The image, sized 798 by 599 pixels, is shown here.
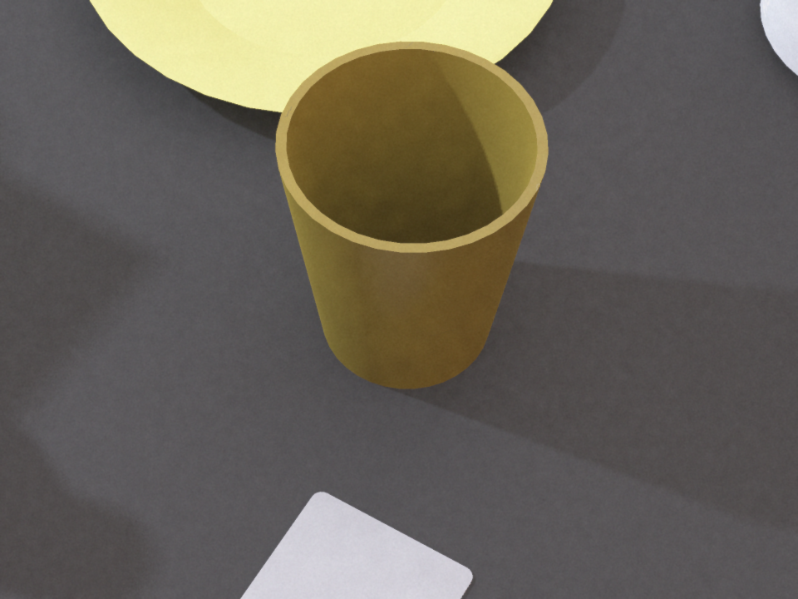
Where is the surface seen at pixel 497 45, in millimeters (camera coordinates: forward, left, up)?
(630, -34, 87)

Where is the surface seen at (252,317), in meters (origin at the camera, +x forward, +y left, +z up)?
(0.585, 0.046, -0.006)

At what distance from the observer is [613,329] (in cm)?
58.4

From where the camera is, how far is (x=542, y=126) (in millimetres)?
519

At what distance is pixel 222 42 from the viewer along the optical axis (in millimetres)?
641

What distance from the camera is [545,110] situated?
0.636 meters

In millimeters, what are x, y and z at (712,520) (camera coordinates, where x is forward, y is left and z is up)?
(546, -93, -65)

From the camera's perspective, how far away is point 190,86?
616 mm

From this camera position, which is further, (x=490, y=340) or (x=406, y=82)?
(x=490, y=340)

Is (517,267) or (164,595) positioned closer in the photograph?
(164,595)

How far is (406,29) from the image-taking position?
2.135 feet

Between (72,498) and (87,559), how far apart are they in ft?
0.068

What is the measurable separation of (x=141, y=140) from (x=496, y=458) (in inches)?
6.66

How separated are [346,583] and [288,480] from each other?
0.038 m

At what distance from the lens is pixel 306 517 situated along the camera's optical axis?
0.544 metres

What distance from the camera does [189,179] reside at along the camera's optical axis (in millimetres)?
616

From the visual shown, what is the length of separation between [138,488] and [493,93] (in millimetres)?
157

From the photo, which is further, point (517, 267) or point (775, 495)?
point (517, 267)

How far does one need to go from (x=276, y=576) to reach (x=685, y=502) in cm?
12.3

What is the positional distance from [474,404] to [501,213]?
0.197 ft

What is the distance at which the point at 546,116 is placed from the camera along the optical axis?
0.634 m
